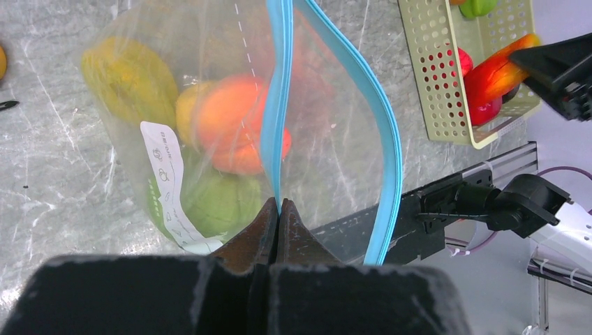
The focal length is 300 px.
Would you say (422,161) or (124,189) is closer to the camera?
(124,189)

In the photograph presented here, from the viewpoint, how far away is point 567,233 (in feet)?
1.325

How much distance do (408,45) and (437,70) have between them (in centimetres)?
6.3

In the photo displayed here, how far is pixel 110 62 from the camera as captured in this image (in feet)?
0.916

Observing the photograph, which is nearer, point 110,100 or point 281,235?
point 281,235

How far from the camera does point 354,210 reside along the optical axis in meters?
0.450

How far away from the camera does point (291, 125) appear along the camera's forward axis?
390 mm

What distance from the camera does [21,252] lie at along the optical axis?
0.272 m

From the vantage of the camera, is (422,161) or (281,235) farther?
(422,161)

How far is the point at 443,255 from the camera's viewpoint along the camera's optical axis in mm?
554

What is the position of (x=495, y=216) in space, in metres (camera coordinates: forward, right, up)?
(0.459, 0.308, -0.072)

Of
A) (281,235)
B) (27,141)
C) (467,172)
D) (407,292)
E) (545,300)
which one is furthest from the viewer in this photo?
(545,300)

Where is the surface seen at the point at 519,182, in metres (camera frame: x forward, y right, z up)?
(0.450, 0.339, -0.020)

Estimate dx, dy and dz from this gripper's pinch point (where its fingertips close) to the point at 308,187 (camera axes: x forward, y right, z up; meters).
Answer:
(0.260, 0.024, -0.007)

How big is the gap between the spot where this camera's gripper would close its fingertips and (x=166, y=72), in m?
0.222

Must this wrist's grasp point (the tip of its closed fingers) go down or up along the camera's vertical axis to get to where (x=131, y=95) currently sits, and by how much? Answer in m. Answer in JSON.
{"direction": "up", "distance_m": 0.088}

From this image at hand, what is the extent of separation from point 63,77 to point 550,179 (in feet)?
2.923

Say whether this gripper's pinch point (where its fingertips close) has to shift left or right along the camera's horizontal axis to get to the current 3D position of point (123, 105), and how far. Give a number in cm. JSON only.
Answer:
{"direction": "left", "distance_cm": 16.0}

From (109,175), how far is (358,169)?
1.039 feet

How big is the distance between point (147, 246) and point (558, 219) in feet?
1.715

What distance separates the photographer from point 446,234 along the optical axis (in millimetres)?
557

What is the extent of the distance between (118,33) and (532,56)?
46.5 centimetres

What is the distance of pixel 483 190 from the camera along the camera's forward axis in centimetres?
49.7

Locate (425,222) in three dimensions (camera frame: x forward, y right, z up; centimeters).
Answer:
(51.7, 22.4, -9.1)

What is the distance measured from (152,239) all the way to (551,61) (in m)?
0.495

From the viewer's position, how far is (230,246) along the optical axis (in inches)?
3.42

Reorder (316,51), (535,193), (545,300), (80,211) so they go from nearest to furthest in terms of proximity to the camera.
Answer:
1. (80,211)
2. (316,51)
3. (535,193)
4. (545,300)
